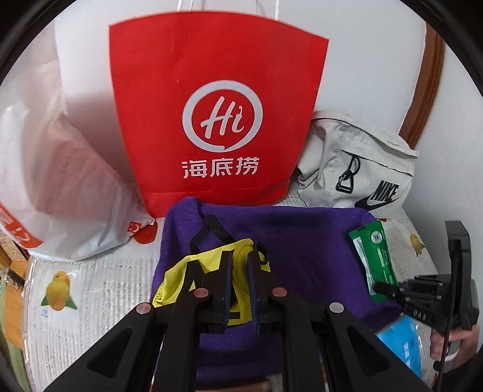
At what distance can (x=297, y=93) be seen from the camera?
17.0 centimetres

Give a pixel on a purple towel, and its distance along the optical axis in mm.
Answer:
(295, 244), 268 mm

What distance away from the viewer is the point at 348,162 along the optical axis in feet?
0.836

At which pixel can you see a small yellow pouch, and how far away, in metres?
[192, 271], 0.156 metres

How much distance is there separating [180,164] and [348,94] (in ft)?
1.236

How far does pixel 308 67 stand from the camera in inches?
5.80

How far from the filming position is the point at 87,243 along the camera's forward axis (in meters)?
0.178

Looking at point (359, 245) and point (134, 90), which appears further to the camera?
point (359, 245)

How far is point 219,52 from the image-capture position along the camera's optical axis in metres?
0.123

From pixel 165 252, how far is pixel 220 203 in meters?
0.109

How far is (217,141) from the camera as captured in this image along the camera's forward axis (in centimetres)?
19.8

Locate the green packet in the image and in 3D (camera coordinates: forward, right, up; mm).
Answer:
(374, 259), at (219, 205, -76)

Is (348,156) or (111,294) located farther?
(348,156)

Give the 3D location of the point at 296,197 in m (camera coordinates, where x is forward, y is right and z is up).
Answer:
(0.344, 0.112, 0.023)

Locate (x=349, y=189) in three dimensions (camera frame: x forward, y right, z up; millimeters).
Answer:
(268, 185, 34)

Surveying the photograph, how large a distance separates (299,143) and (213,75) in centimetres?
14.2

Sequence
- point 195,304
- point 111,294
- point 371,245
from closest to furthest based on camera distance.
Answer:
point 195,304 < point 111,294 < point 371,245

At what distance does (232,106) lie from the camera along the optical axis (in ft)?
0.553

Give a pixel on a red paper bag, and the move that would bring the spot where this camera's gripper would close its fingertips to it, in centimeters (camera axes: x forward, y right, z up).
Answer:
(214, 114), offset (4.1, -2.4, 13.2)

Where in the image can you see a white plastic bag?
(60, 168)

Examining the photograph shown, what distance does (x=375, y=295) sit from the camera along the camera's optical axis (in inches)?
8.14

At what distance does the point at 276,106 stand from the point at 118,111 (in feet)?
0.552
